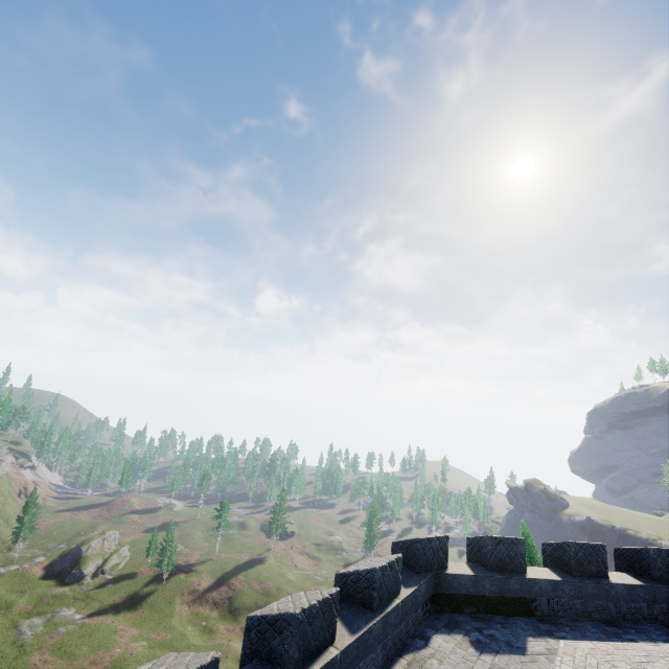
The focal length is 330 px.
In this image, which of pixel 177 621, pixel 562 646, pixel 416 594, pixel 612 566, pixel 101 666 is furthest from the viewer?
pixel 612 566

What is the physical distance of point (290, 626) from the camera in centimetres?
582

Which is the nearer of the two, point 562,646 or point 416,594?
point 562,646

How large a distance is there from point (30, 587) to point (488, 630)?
258 feet

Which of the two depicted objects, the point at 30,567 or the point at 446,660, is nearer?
the point at 446,660

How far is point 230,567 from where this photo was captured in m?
71.0

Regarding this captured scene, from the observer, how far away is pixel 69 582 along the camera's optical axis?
58.2m

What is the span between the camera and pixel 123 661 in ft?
140

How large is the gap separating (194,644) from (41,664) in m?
18.1

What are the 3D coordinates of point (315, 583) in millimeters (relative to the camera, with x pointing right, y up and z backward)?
(-3996, -51520, -69125)

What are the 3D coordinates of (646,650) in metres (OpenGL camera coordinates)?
(6.96, -7.05, -7.46)

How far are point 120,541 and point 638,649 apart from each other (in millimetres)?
96376

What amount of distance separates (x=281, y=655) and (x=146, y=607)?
71.4 m

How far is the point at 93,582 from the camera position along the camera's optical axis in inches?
2343

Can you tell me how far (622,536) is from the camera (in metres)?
75.4

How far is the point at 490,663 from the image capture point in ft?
26.6

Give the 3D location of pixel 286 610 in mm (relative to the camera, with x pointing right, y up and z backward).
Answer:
(-855, -4969, -6012)

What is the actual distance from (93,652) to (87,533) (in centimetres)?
4307

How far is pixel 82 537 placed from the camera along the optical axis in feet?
244

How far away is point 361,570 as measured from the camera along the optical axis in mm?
8227

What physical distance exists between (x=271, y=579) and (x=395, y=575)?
246 ft

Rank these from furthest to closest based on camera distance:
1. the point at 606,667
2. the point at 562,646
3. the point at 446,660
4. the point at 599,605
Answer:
1. the point at 599,605
2. the point at 446,660
3. the point at 562,646
4. the point at 606,667

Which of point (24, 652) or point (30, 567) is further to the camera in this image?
point (30, 567)
